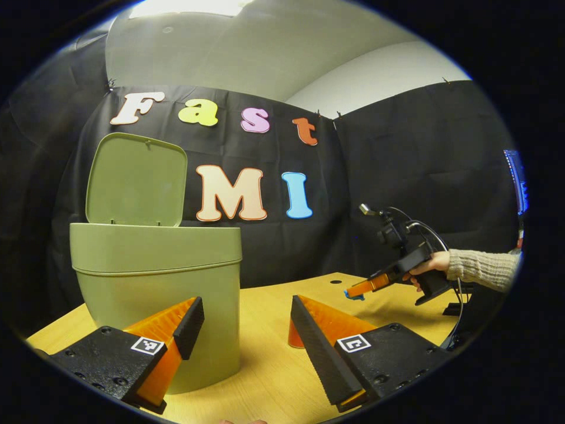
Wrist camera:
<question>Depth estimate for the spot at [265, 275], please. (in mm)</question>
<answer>I'd estimate 821 mm.</answer>
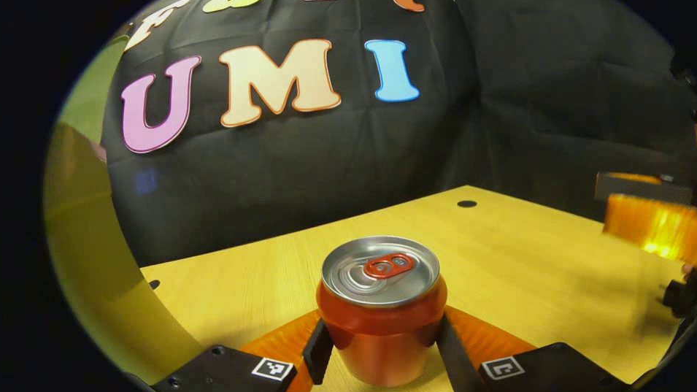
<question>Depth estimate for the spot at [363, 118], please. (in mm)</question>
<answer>I'd estimate 641 mm.</answer>
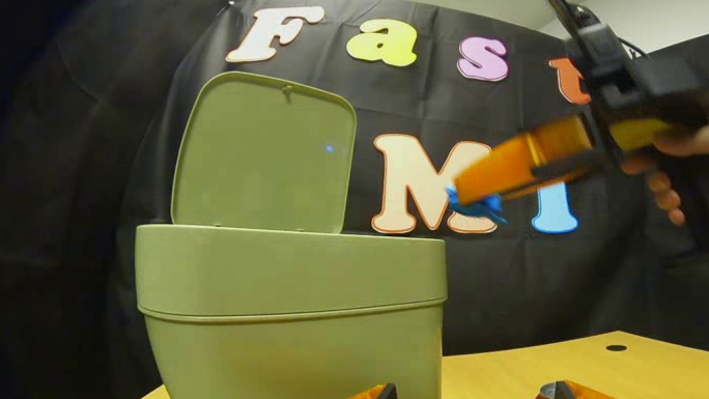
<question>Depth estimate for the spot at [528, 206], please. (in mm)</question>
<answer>I'd estimate 801 mm.</answer>
